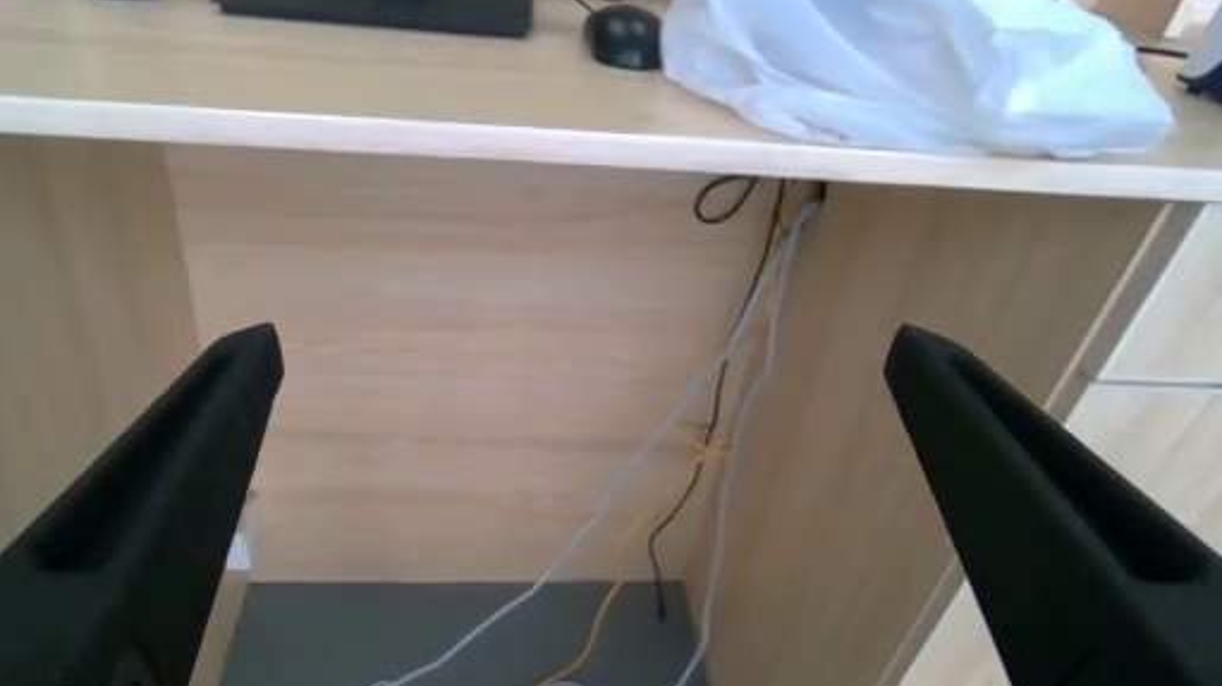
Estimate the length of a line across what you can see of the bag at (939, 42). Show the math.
Actual size ≈ 24.9 cm
Edges: (663, 32), (1131, 50)
Apparent size = √((1131 − 663)² + (50 − 32)²) = 468 px
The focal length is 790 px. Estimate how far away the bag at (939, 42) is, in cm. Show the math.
Depth = focal length × actual size ÷ apparent size = 790 × 24.9 ÷ 468 = 42.0 cm
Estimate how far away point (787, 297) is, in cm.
95.6
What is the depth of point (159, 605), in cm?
8.7
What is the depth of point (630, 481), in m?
1.197
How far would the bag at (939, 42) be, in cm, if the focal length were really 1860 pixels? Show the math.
Depth = focal length × actual size ÷ apparent size = 1860 × 24.9 ÷ 468 = 99.0 cm
